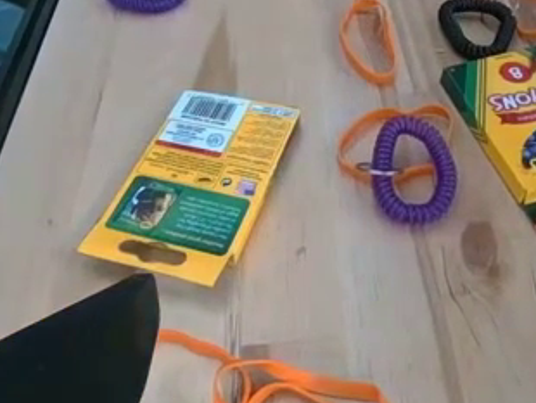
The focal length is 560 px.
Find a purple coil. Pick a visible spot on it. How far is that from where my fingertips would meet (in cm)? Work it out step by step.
Where the fingertips would meet: at (377, 289), depth ≈ 10.9 cm
Purple coil: at (408, 213), depth ≈ 26.5 cm
Forward = object depth − fingertip depth = 26.5 − 10.9 = 15.6 cm
Right of the fingertips ≈ 3.0 cm
Down from the fingertips ≈ -0.9 cm
Total distance = √(forward² + right² + down²) = √(15.6² + 3.0² + (-0.9)²) = 15.9 cm
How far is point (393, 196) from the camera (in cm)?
27.0
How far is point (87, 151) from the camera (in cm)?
31.1
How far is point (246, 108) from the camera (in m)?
0.310
